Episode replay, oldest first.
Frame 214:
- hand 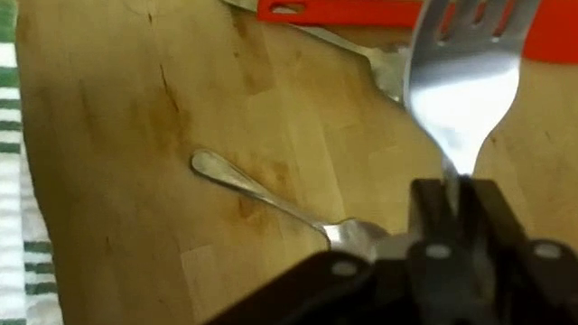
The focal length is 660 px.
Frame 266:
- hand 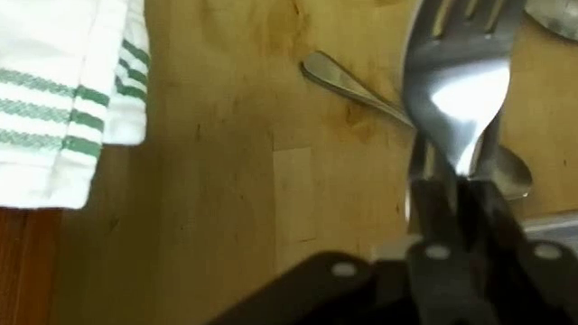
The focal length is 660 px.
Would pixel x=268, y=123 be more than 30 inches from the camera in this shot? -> nope
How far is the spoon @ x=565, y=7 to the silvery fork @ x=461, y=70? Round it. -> Roughly 11 inches in a straight line.
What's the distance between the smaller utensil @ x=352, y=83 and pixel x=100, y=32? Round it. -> They're about 7 inches apart.
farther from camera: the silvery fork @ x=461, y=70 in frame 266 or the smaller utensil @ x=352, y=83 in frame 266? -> The smaller utensil is the more distant one.
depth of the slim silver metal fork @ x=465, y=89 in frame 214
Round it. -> 6 inches.
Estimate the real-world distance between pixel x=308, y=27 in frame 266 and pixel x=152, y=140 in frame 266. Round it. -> 5 inches or so.
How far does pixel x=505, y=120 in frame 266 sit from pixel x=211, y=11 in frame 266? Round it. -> Just about 8 inches.
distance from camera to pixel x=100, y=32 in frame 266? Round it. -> Maybe 11 inches.
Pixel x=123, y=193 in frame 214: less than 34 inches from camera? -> yep
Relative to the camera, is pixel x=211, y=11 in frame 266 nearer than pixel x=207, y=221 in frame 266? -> nope
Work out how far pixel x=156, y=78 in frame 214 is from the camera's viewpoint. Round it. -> 19 inches or so.
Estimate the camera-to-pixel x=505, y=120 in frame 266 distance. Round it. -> The depth is 15 inches.
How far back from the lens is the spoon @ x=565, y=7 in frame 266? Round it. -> That's 15 inches.
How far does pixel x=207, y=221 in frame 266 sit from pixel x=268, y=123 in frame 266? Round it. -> That's roughly 3 inches.
